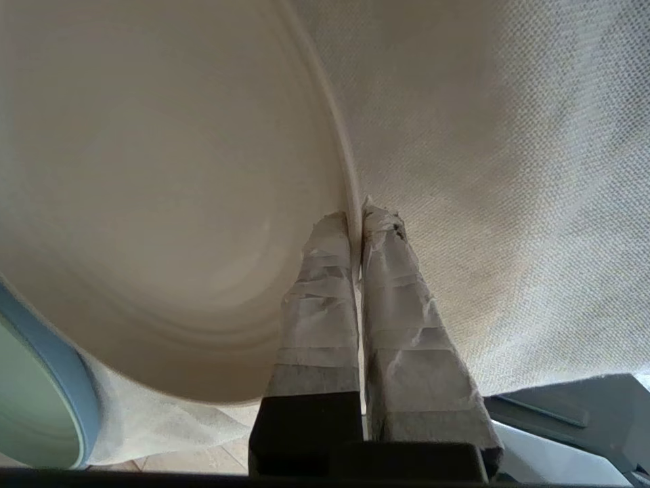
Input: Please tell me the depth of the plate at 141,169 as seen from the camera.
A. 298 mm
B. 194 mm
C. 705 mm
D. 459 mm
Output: B. 194 mm
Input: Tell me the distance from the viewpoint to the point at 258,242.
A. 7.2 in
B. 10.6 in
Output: A. 7.2 in
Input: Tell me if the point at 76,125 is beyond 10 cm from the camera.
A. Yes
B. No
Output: A. Yes
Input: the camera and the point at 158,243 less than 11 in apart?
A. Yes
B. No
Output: A. Yes
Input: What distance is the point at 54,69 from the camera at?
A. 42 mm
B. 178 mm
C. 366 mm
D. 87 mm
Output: B. 178 mm
